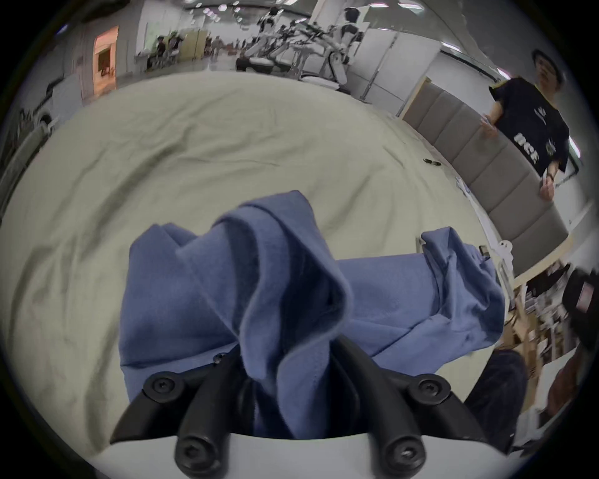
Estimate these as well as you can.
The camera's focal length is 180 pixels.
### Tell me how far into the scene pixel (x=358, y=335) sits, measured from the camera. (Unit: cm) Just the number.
11.9

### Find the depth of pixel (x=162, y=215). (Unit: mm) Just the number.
121

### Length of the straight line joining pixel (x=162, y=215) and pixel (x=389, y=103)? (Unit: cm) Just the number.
318.2

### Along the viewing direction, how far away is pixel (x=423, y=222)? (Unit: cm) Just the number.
22.9

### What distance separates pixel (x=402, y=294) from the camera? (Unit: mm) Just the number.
151

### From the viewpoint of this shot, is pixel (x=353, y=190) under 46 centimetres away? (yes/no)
Yes.

